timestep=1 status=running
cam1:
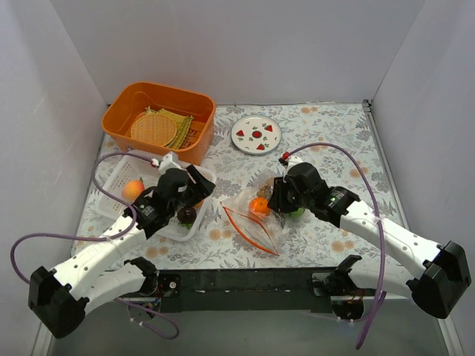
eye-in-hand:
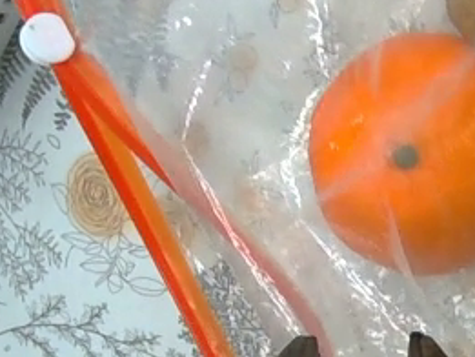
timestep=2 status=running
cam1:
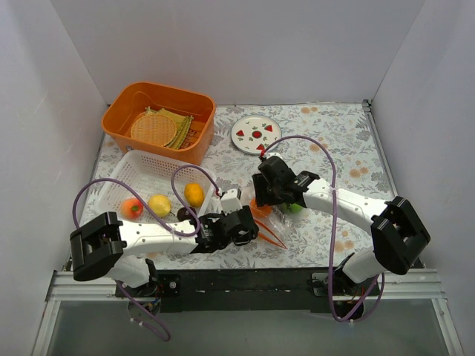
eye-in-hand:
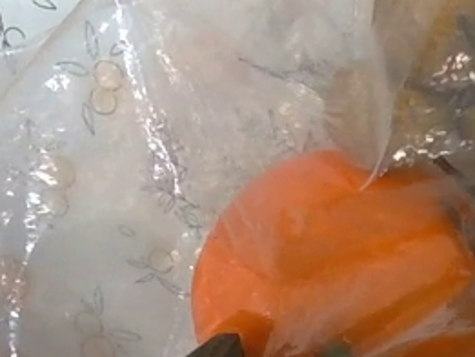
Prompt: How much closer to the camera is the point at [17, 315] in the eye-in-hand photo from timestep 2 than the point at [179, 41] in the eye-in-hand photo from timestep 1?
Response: 6.5 cm

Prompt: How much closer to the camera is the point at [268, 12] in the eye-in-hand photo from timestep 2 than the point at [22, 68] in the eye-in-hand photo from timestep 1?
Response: 16.3 cm

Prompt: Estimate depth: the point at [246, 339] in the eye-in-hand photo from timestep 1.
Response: 30.9 cm

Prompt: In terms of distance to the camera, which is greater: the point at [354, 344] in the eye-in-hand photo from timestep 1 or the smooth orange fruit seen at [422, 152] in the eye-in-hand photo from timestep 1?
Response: the point at [354, 344] in the eye-in-hand photo from timestep 1

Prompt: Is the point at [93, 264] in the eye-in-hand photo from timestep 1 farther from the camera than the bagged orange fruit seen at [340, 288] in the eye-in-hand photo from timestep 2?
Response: yep

